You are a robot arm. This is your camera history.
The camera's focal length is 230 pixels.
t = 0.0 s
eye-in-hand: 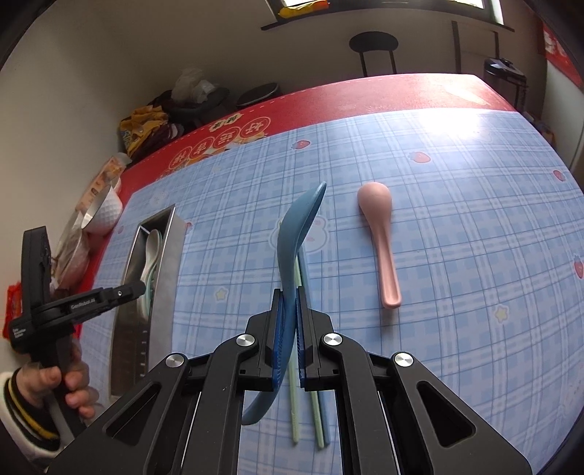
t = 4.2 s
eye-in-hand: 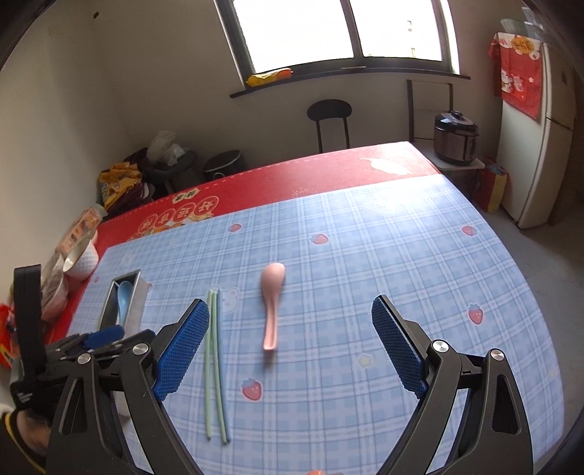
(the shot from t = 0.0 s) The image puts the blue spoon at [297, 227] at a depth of 11.7 cm.
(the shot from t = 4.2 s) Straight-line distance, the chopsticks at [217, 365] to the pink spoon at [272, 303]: 11.3 cm.
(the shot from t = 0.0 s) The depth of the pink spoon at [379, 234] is 19.9 cm.
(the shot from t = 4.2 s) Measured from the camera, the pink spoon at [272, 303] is 29.5 cm away.
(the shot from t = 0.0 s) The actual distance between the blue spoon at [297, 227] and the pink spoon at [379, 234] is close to 11.6 cm.
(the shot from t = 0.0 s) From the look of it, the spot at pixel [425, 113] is 28.1 cm from the camera.
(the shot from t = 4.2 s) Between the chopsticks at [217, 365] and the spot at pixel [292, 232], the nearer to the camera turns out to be the chopsticks at [217, 365].
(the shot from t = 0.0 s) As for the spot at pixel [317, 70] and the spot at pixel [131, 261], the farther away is the spot at pixel [317, 70].
